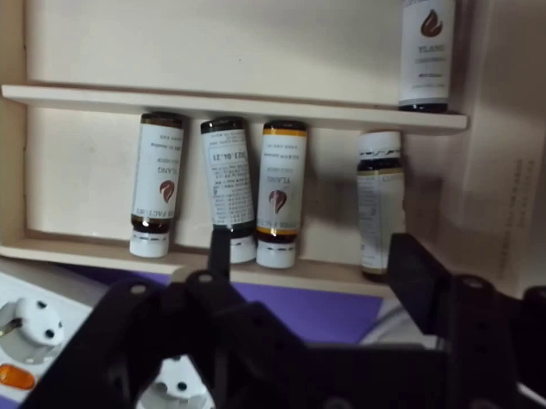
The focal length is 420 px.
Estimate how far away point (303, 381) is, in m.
0.07
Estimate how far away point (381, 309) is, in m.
0.25
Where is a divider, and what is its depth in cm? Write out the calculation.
Pixel: (234, 107)
Edge pixels: (2, 94), (468, 126)
Span in the image = √((468 - 2)² + (126 - 94)²) = 467 px
Actual span ≈ 24.2 cm
Distance = focal length · actual span / span in the image = 420 · 24.2 / 467 = 21.8 cm
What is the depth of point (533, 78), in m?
0.20
